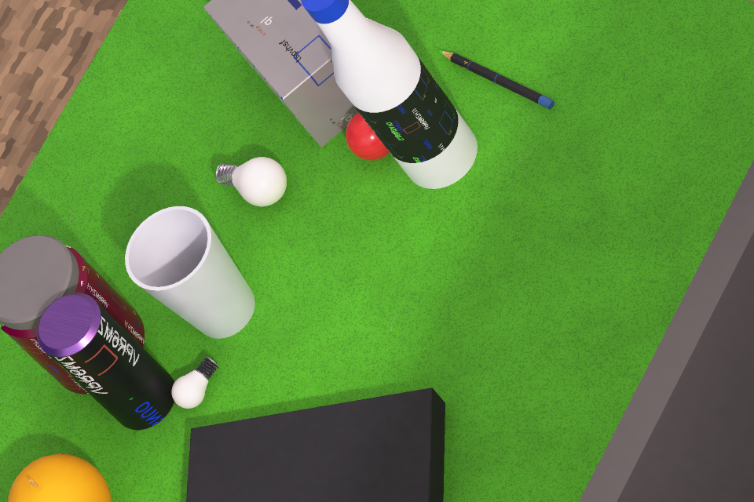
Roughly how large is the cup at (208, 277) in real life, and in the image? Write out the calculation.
Real size ≈ 11.3 cm
Edges: (139, 226), (253, 311)
Size in the image = √((253 − 139)² + (311 − 226)²) = 142 px
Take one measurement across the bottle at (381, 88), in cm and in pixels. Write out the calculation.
Real size ≈ 6.0 cm
Edges: (355, 108), (420, 60)
Size in the image = √((420 − 355)² + (108 − 60)²) = 81 px
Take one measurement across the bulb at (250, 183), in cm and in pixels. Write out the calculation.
Real size ≈ 3.4 cm
Edges: (250, 159), (250, 203)
Size in the image = 203 − 159 = 44 px
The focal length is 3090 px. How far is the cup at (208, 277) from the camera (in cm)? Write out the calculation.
Depth = focal length × real size ÷ size in the image = 3090 × 11.3 ÷ 142 = 245.9 cm
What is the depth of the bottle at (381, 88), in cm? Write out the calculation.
Depth = focal length × real size ÷ size in the image = 3090 × 6.0 ÷ 81 = 228.9 cm
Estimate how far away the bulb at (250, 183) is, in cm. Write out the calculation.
Depth = focal length × real size ÷ size in the image = 3090 × 3.4 ÷ 44 = 238.8 cm
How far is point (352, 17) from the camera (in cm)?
220.6
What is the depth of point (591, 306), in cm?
225.4
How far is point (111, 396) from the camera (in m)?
2.310
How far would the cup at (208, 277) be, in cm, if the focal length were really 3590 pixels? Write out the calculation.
Depth = focal length × real size ÷ size in the image = 3590 × 11.3 ÷ 142 = 285.7 cm
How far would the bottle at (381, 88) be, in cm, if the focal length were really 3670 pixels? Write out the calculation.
Depth = focal length × real size ÷ size in the image = 3670 × 6.0 ÷ 81 = 271.9 cm
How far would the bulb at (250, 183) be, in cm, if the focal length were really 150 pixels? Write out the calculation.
Depth = focal length × real size ÷ size in the image = 150 × 3.4 ÷ 44 = 11.6 cm
